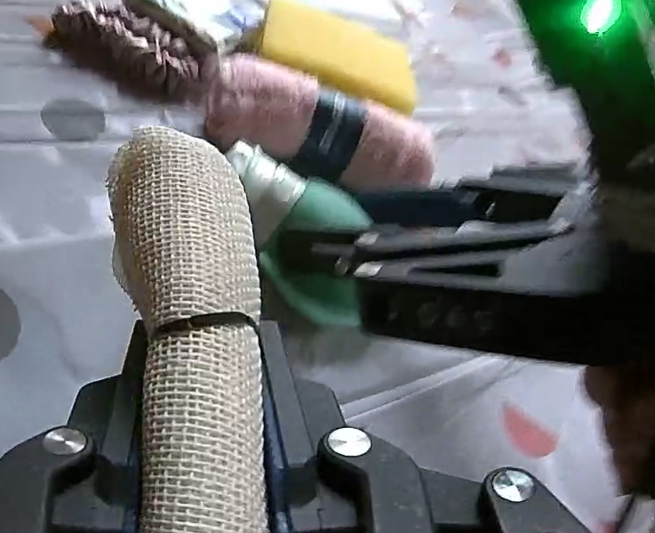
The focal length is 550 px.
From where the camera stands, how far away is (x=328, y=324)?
22.9 cm

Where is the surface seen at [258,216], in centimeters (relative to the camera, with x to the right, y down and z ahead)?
(-2.8, -2.0, 21.7)

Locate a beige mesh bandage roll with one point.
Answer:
(190,298)

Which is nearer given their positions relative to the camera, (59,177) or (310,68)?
(59,177)

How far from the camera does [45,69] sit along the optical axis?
23.7cm

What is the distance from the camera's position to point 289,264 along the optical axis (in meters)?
0.22

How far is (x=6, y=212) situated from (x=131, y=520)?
16.2 cm

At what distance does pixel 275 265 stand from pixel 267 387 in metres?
0.13

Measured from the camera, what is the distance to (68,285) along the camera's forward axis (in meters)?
0.18

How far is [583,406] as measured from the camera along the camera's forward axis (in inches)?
10.77

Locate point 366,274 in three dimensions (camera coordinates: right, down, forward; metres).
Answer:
(0.011, 0.002, 0.151)

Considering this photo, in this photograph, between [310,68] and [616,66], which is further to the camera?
[310,68]

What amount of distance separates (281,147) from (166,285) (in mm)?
176

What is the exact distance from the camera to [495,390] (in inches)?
9.89

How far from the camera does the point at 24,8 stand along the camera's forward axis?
0.841 feet

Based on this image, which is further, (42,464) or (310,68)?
(310,68)

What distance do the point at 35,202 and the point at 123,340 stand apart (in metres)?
0.07

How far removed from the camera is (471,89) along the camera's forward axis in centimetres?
43.0
